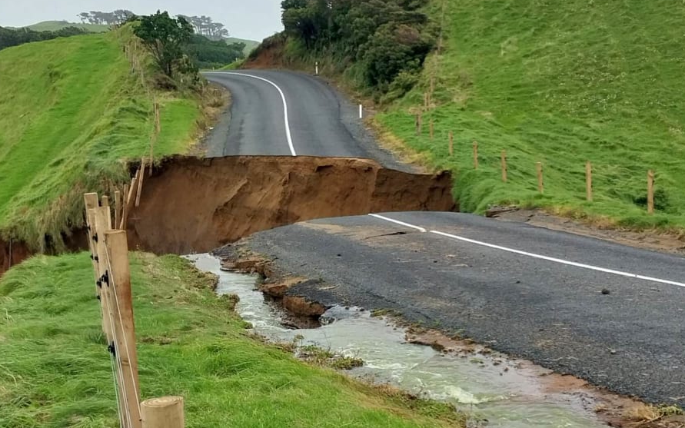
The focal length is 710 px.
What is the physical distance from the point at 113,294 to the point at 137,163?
705 inches

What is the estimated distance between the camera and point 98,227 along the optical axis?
664 centimetres

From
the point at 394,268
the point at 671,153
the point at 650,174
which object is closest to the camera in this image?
the point at 394,268

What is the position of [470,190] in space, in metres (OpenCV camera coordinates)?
(3.44, -0.62, 19.21)

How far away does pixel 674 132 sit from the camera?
25.9 meters

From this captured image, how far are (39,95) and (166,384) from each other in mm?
37581

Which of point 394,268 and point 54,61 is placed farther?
point 54,61

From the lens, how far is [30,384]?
19.2ft

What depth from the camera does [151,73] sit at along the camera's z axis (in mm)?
34738

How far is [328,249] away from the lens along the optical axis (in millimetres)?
13534

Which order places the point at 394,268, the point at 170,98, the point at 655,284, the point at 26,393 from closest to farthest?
the point at 26,393 → the point at 655,284 → the point at 394,268 → the point at 170,98

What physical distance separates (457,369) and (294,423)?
8.48 ft

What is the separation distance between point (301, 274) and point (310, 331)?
2.64 m

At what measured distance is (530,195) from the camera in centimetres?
1737

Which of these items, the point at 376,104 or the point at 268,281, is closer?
the point at 268,281

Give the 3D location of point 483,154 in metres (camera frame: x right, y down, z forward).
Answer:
(4.35, -1.84, 21.96)

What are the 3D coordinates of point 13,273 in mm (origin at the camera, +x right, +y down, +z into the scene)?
(-6678, 1217, 14348)

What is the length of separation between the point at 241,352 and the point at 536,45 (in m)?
30.9

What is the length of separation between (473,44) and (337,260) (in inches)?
1053

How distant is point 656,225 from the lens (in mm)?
13607

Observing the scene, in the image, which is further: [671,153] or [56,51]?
[56,51]

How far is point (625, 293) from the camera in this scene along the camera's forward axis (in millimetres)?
9058

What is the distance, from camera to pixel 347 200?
21203 mm
